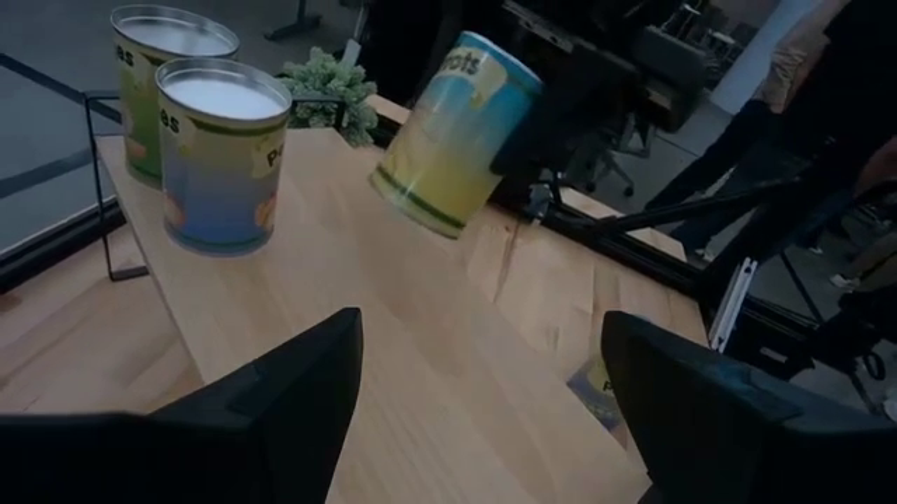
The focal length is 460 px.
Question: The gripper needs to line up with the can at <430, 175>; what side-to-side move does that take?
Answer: Maybe 0.9 in to the left.

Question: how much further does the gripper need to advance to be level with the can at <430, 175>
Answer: Still 6.5 in.

